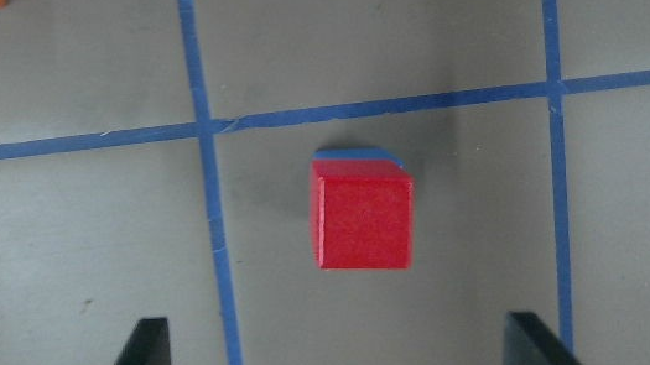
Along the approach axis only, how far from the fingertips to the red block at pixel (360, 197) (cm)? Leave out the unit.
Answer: 13.6
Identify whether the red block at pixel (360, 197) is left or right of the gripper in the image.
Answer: right
